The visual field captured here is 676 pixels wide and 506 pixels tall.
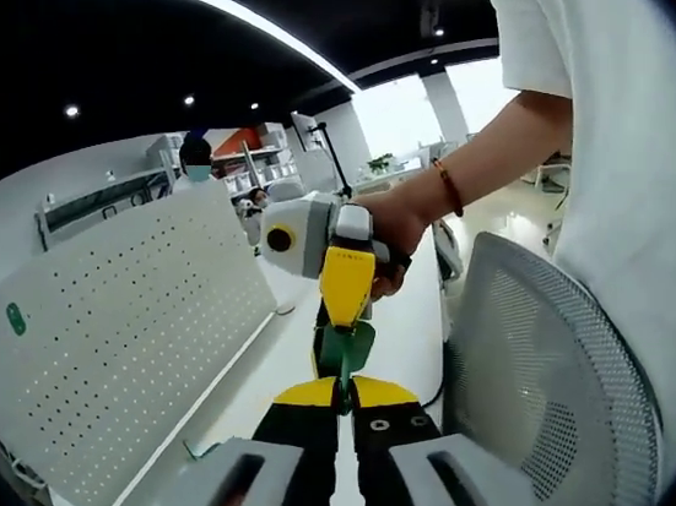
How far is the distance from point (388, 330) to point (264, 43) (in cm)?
362.9

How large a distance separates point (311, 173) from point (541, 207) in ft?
14.24

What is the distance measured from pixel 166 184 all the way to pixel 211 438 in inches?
133.48

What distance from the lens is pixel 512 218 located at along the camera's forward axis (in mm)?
2584

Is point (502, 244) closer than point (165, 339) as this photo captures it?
Yes

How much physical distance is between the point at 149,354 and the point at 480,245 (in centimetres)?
52.8

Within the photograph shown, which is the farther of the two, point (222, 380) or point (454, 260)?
point (454, 260)

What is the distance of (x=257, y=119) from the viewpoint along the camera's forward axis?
4.54 metres

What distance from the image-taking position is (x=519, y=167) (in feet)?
0.70

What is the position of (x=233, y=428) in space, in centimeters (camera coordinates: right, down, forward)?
(-16.4, 27.4, 31.4)

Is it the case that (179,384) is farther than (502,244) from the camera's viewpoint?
Yes

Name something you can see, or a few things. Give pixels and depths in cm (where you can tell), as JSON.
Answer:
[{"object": "perforated mounting plate", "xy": [111, 359]}, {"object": "green hook assembly", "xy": [344, 347], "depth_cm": 11.3}, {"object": "small green clip", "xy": [15, 316]}]

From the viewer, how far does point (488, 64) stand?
366.1 cm

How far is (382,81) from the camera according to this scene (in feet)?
15.63

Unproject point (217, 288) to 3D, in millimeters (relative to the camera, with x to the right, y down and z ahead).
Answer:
(-259, 76, 512)

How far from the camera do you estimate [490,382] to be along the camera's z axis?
21.7 centimetres

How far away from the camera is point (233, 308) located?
1.778 ft

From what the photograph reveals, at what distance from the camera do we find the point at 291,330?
1.827 feet
